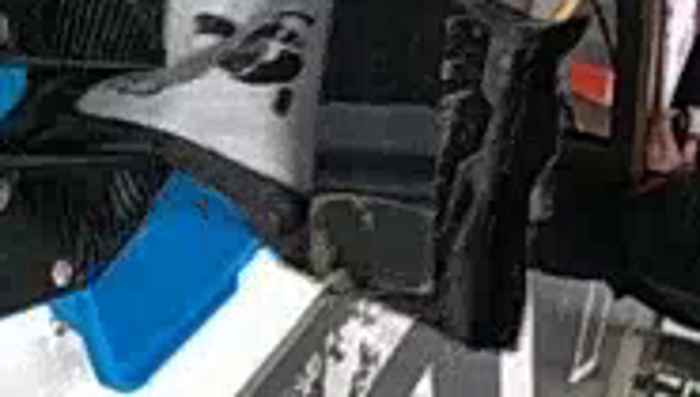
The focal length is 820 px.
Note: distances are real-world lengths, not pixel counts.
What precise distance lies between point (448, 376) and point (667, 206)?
246.0 cm

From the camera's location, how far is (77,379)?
558 mm

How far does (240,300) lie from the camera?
70.2 centimetres

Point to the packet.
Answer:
(255, 69)

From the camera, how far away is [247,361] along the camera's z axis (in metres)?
0.732

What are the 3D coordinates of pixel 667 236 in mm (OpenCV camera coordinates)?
(538, 64, 1364)

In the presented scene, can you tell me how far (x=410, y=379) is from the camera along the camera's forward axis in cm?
330.1

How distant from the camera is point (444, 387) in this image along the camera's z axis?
3.689m

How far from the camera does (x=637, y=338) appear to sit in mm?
8352

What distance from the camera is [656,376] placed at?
846.3cm

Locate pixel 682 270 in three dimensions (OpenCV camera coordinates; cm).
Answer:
(56.0, 12.1, 136.0)

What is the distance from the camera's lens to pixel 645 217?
1382 mm
